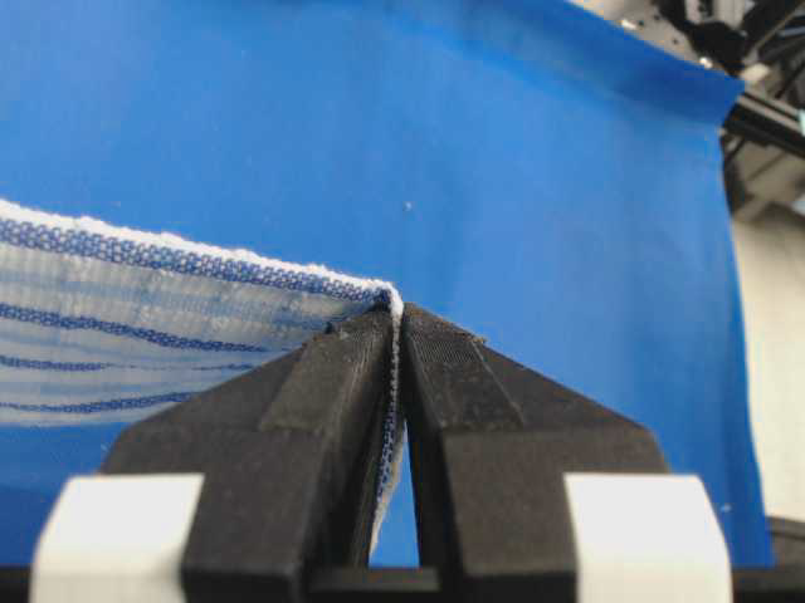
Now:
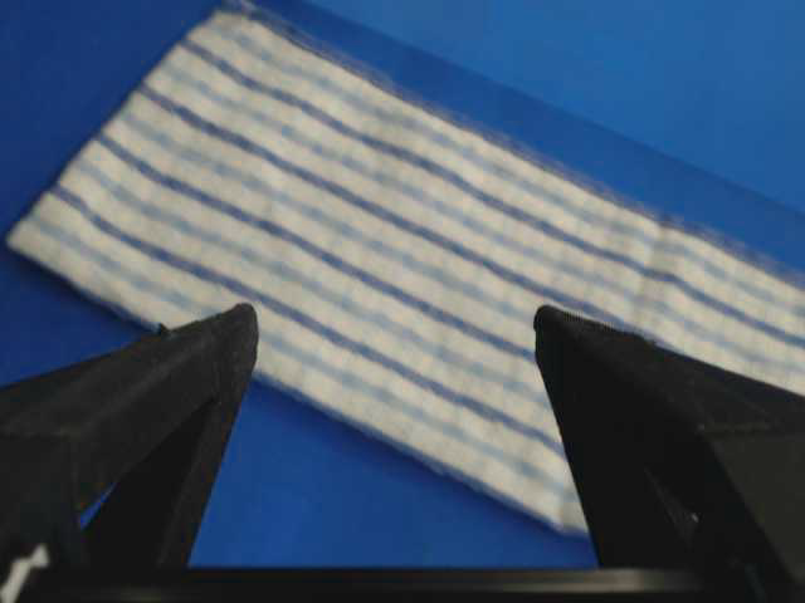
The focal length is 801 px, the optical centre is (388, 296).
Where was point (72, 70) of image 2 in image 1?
out of view
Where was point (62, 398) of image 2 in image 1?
on the gripper
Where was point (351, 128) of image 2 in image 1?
out of view
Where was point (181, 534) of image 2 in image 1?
on the gripper
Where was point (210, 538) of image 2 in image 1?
out of view
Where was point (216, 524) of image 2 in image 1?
out of view
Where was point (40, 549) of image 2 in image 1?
on the gripper
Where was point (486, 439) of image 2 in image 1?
out of view
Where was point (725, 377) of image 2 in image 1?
on the gripper
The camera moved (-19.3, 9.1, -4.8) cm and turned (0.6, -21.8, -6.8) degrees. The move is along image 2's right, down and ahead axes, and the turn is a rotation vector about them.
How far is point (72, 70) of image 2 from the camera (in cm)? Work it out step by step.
In image 1: out of view, so can't triangulate
Estimated depth ≈ 30.6 cm
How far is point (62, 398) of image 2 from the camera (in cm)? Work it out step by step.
In image 1: it moves with the camera, so can't triangulate
Estimated depth ≈ 10.4 cm
